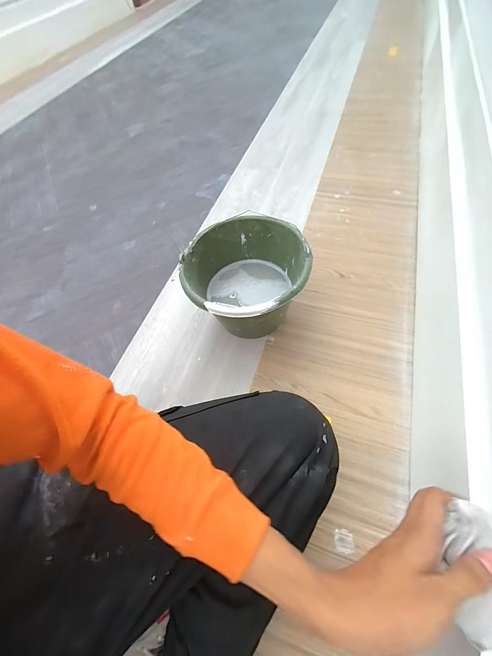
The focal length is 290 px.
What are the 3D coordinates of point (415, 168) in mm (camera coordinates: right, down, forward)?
(547, -513, 934)

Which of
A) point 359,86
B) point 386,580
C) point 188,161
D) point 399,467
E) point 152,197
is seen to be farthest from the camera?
point 359,86

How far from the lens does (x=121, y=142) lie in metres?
1.24

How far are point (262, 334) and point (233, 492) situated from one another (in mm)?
403

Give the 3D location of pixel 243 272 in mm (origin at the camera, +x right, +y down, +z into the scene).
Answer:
(-6, -129, 673)

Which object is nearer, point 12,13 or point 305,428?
point 305,428

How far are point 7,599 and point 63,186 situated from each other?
120.4 cm

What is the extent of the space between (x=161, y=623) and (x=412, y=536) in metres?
0.33

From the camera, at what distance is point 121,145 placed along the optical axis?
1232mm

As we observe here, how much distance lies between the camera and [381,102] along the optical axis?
1240 mm

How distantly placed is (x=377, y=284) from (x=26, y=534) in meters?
0.77

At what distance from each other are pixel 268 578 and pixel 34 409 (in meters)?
0.23

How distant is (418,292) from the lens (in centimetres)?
67.4

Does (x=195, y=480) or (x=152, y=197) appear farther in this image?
(x=152, y=197)

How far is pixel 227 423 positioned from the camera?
0.36 m

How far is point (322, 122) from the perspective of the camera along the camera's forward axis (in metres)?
1.20

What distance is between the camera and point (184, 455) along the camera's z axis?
0.28 m

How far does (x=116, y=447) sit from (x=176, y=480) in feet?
0.21

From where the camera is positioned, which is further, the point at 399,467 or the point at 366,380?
the point at 366,380

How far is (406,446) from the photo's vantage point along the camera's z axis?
50.2cm

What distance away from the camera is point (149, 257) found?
0.84 meters

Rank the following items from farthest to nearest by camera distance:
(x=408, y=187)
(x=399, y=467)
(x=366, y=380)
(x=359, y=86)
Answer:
(x=359, y=86) → (x=408, y=187) → (x=366, y=380) → (x=399, y=467)

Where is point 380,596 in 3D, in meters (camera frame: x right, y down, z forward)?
(0.099, 0.197, 0.213)
